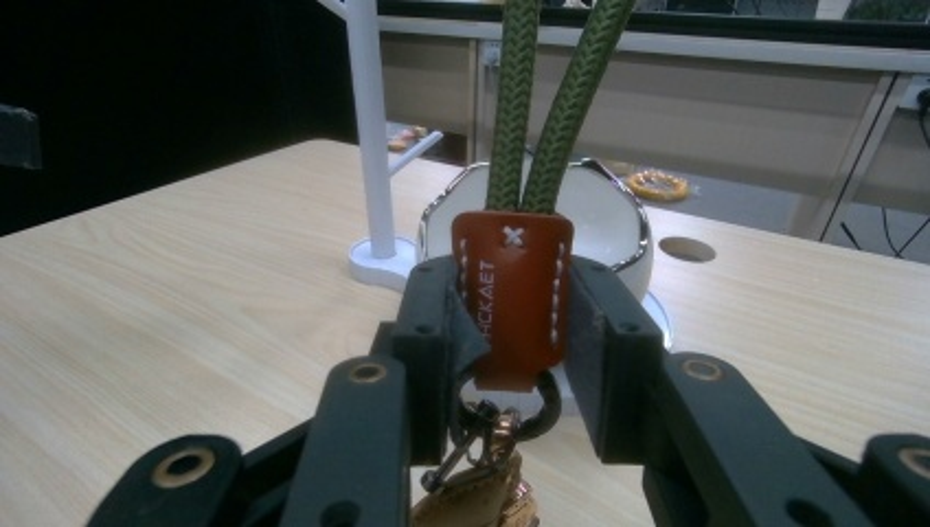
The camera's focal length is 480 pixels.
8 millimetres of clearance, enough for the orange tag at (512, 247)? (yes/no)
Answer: no
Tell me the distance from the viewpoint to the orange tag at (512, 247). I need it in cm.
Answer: The z-distance from the camera to the orange tag at (512, 247) is 7.6 centimetres.
